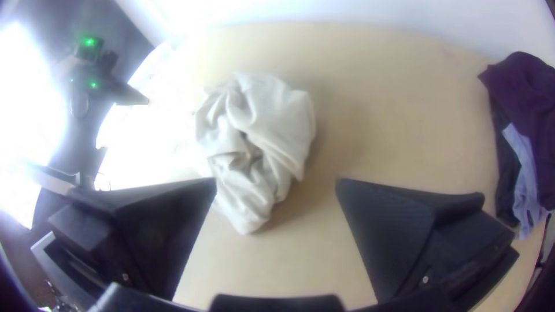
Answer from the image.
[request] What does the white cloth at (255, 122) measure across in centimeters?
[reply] 14.4
